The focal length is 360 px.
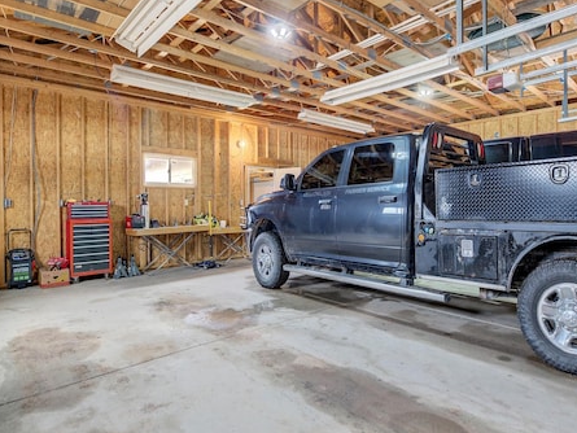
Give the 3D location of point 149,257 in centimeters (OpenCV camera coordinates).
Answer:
(-269, 78, 692)

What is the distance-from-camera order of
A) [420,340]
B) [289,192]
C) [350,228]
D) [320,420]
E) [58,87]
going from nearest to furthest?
[320,420]
[420,340]
[350,228]
[289,192]
[58,87]

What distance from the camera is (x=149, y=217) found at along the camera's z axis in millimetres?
6878

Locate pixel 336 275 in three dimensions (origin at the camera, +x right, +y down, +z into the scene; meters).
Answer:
(0.55, 0.67, 4.17)

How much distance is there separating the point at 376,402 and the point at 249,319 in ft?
6.00

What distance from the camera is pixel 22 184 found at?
5626 mm

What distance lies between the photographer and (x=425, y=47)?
14.6ft

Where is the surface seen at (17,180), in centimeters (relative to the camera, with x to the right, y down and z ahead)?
(-429, -57, 558)

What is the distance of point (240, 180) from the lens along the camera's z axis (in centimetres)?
841

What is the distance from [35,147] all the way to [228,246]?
399 centimetres

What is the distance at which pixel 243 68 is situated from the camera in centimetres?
508

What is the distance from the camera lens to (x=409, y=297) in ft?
15.0

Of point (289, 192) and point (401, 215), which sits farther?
point (289, 192)

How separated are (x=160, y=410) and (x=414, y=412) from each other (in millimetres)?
1461

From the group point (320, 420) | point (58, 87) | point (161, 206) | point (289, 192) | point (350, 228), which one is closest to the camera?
point (320, 420)

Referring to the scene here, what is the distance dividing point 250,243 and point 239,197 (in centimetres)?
309

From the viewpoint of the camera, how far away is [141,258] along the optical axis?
22.2ft

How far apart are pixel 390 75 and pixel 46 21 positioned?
4.17m

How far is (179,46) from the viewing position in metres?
4.57

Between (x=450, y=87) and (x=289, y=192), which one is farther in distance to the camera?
(x=450, y=87)

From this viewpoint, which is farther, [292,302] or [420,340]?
[292,302]

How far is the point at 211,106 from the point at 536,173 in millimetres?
6116

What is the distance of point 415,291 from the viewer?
337 centimetres
